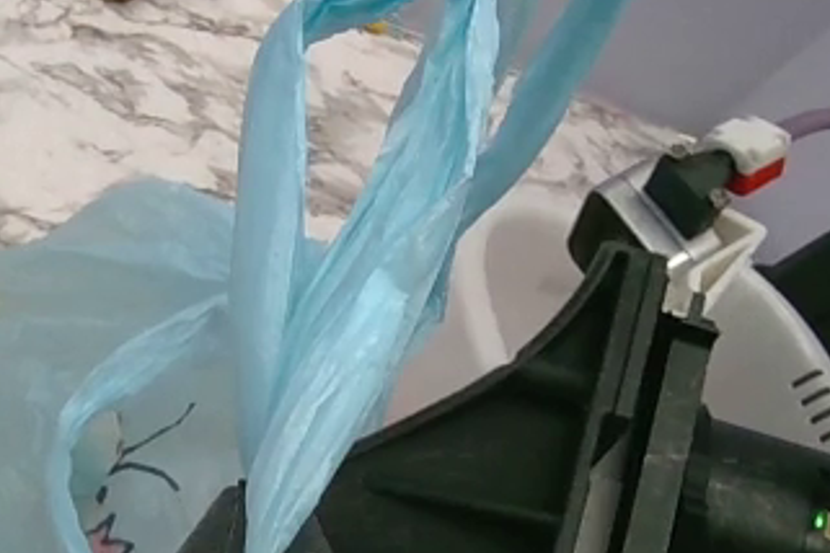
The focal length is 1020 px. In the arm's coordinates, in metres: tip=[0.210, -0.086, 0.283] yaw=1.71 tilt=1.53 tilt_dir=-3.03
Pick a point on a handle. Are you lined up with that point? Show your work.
Handle: at (296, 414)
Spot straight below the gripper: (263, 514)
Offset right in the picture ≈ -0.010 m (measured in the arm's xy plane; from this camera angle, the point appears right of the landing spot)
Offset up in the picture ≈ -0.002 m
Picture right, in the arm's axes = (cos(yaw), sin(yaw)) = (cos(1.71), sin(1.71)) = (-0.139, 0.990)
Picture up, in the arm's axes = (-sin(yaw), cos(yaw)) = (-0.990, -0.139)
Move = offset right × picture right + offset up × picture up = -0.010 × (-0.139, 0.990) + (-0.002) × (-0.990, -0.139) = (0.003, -0.010) m
New position = tip + move = (0.210, -0.086) + (0.003, -0.010) = (0.213, -0.096) m
Length of the move = √(0.003² + (-0.010)²) = 0.010 m
Lined up (within 0.02 m)? 0.010 < 0.02, so yes
